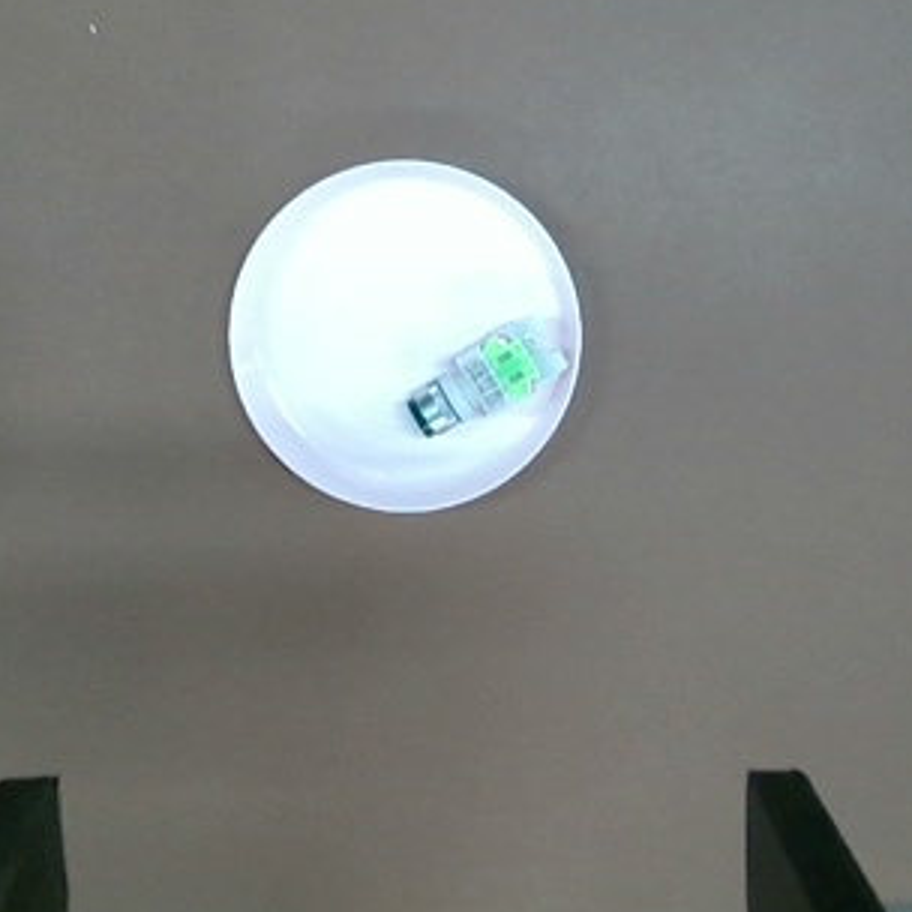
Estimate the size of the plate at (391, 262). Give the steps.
Real size: about 18.4 cm
Opposite edges: (229, 337), (580, 337)
Size in pixels = 580 - 229 = 351 px
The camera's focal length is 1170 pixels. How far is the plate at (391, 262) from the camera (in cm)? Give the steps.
Depth = focal length * real size / size in pixels = 1170 * 18.4 / 351 = 61.3 cm
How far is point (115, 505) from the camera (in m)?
0.635
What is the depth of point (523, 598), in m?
0.637
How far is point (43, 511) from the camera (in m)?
0.635
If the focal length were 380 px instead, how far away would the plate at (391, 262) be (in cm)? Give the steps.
Depth = focal length * real size / size in pixels = 380 * 18.4 / 351 = 19.9 cm
